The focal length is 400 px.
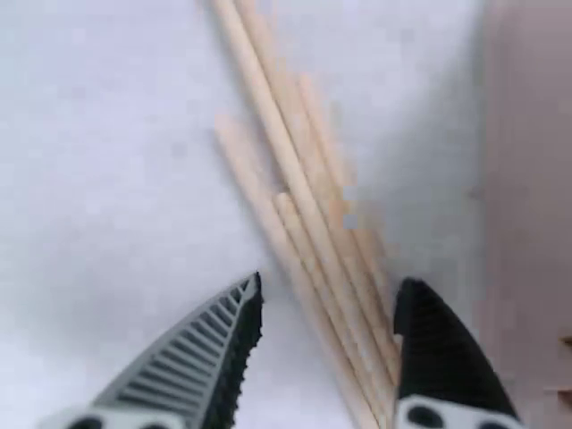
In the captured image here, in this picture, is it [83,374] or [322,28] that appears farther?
[83,374]

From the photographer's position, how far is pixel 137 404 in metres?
0.080

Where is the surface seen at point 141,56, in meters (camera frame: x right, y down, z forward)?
(-0.036, -0.040, 0.101)

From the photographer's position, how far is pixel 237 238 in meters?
0.115

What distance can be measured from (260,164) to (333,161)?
0.020 meters

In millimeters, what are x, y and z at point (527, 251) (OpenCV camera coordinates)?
(66, 10, 111)

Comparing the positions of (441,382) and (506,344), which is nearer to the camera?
(441,382)

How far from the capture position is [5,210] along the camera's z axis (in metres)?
0.114

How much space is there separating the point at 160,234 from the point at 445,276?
0.273ft

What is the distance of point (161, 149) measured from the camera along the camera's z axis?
0.108 meters

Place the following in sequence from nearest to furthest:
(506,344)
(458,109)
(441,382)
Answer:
(441,382)
(458,109)
(506,344)

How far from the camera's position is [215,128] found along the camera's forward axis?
4.17 inches

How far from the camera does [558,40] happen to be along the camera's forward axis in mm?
93

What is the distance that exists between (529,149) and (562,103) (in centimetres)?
1.3

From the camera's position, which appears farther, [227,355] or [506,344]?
[506,344]

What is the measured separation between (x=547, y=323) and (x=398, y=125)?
70 mm

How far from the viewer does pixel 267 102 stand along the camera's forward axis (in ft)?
0.341

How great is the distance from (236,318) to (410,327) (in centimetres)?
4.4

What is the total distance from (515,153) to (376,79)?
42mm

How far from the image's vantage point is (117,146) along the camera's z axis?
0.108 m

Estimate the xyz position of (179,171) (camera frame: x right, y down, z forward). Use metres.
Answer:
(-0.029, -0.012, 0.109)

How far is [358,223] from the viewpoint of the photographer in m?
0.112

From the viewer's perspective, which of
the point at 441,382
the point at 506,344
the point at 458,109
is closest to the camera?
the point at 441,382
